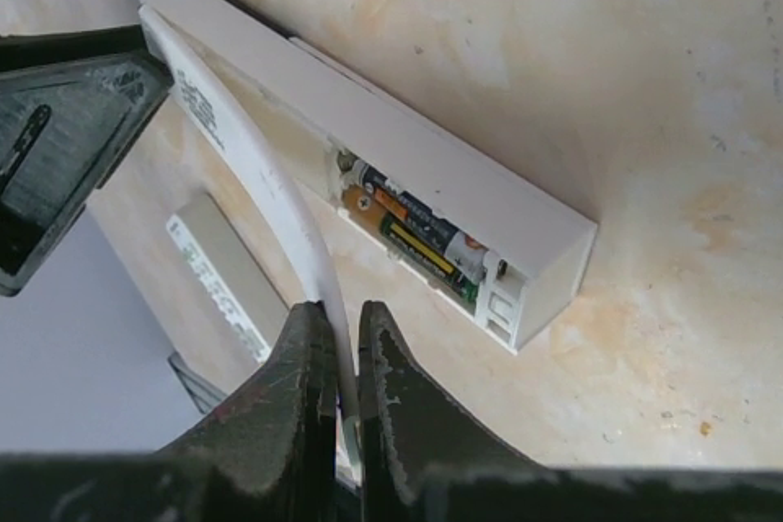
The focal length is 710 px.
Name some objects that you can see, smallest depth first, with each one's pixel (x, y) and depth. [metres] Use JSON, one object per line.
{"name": "battery", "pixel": [447, 240], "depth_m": 0.154}
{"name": "battery", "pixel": [374, 216], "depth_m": 0.167}
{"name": "white rectangular device", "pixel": [209, 243], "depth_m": 0.333}

